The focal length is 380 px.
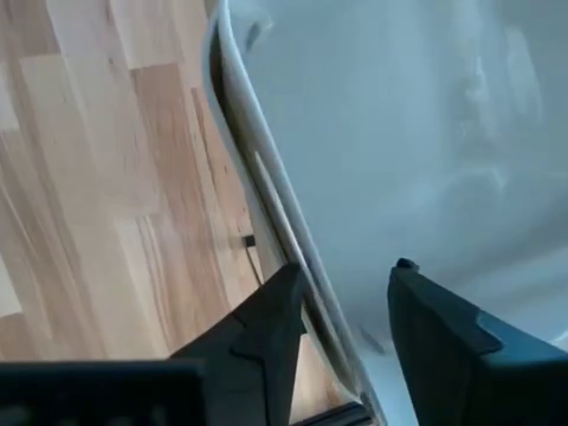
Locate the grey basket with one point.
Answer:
(433, 154)

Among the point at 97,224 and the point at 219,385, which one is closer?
the point at 219,385

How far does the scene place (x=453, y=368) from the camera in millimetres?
66

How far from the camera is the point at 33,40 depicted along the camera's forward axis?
0.299 meters

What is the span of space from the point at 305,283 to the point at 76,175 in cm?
28.9

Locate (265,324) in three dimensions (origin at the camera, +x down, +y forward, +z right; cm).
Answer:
(2.0, 7.0, -0.3)

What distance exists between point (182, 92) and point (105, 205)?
11.4 cm

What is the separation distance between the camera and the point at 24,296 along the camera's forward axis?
1.092 feet

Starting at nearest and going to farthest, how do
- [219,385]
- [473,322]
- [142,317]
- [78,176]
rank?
[219,385]
[473,322]
[78,176]
[142,317]

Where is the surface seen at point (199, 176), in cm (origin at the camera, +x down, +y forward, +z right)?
(-3.2, 34.5, -7.4)

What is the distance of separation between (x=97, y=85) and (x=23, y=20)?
64mm

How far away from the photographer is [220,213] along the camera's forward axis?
1.166ft

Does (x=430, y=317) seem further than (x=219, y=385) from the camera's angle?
Yes

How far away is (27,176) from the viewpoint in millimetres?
316

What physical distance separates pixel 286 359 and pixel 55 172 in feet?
1.016

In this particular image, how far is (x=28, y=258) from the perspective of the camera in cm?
32.8

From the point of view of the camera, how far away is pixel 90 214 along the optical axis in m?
0.332

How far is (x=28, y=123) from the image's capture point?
0.309 m
